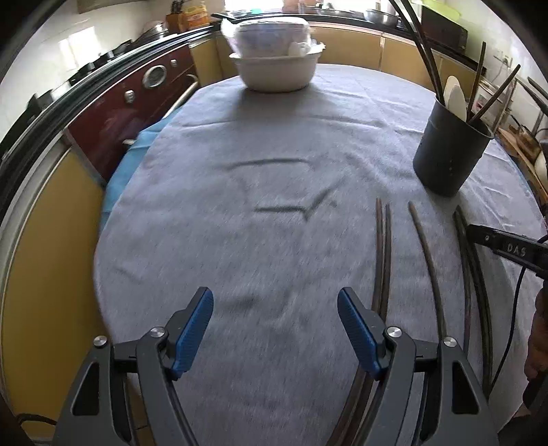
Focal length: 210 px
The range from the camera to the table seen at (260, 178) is 22 centimetres.
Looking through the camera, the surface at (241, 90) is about 36 centimetres away.
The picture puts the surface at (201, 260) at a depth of 18 centimetres.
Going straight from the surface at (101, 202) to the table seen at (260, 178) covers 27 centimetres.
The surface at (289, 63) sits 27 centimetres from the camera.
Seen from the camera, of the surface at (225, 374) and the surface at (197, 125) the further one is the surface at (197, 125).
